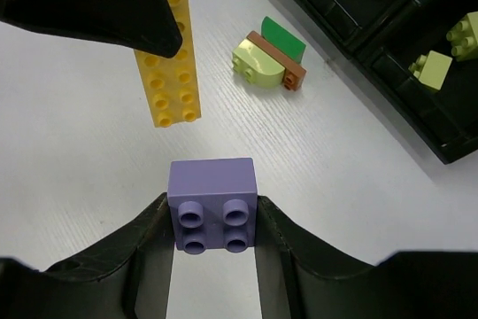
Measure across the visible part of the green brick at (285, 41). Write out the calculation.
True size ≈ 4.7 cm
Edge pixels: (262, 23), (302, 54)
Apparent size = √((302 − 262)² + (54 − 23)²) = 51 px
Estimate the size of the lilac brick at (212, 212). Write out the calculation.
True size ≈ 3.6 cm
Edge pixels: (210, 159), (214, 248)
Apparent size = √((214 − 210)² + (248 − 159)²) = 89 px
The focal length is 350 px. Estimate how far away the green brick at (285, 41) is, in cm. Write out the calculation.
Distance from the camera = focal length × true size / apparent size = 350 × 4.7 / 51 = 32.3 cm
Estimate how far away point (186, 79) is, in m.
0.195
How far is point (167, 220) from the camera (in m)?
0.125
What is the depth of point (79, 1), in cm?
13.9
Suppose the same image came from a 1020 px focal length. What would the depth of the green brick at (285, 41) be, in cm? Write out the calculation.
Distance from the camera = focal length × true size / apparent size = 1020 × 4.7 / 51 = 94.0 cm
